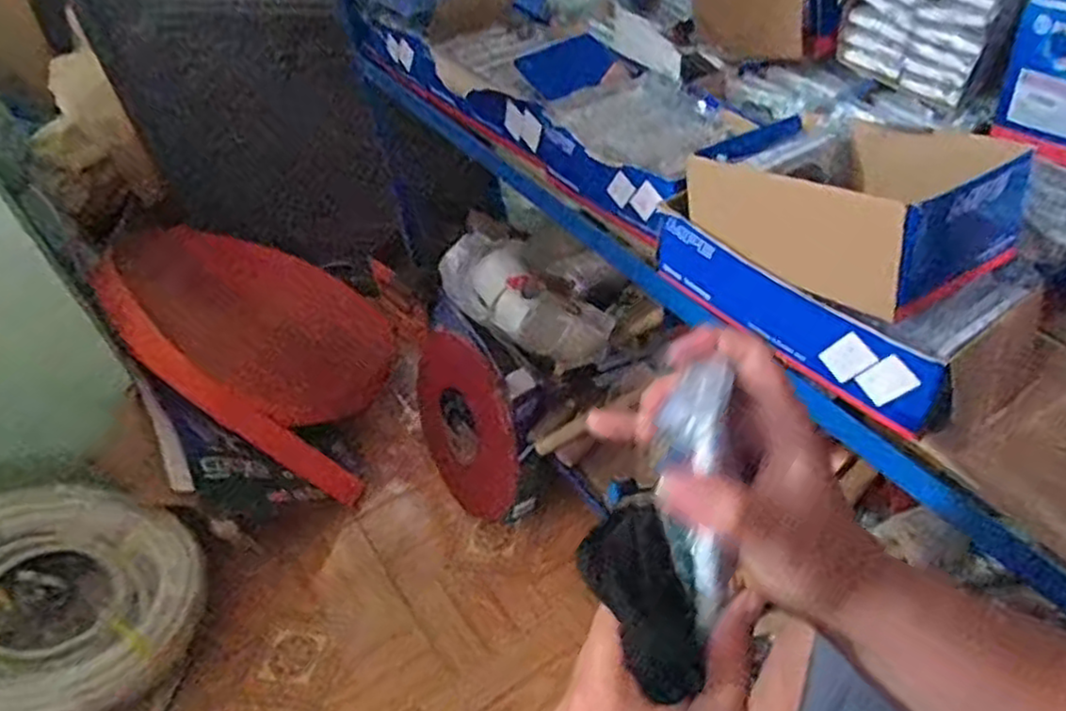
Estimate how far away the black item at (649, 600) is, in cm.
33.5
